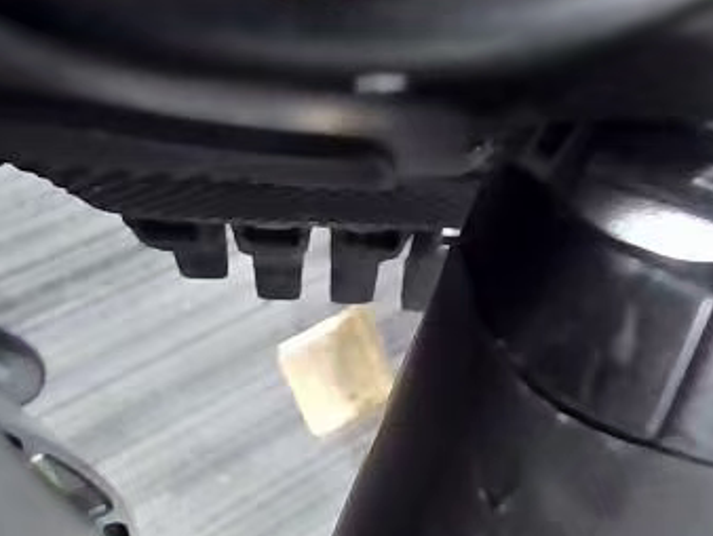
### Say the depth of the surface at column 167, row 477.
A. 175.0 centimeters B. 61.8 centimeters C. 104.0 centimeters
B

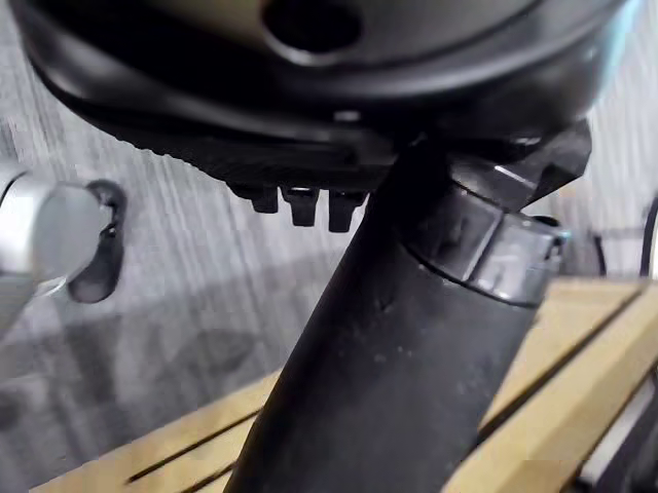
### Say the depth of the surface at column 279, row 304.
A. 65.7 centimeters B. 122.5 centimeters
A

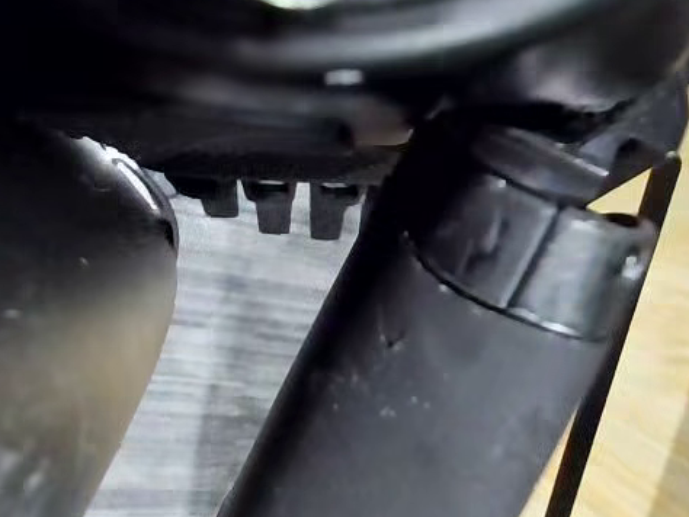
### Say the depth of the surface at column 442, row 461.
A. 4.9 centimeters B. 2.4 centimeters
A

